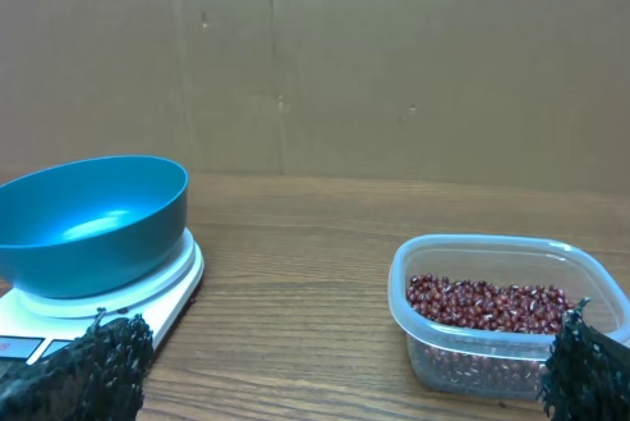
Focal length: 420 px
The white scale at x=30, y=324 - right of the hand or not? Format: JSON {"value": false}
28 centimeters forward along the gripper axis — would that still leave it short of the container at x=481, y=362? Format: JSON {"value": false}
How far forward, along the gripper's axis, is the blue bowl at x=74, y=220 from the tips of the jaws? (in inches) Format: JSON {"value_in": 11.2}
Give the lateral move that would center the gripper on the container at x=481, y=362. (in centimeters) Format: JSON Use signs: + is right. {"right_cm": 7.9}
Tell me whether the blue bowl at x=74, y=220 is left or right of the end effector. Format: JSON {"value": "left"}
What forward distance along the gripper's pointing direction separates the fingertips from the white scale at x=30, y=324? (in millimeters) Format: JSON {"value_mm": 174}
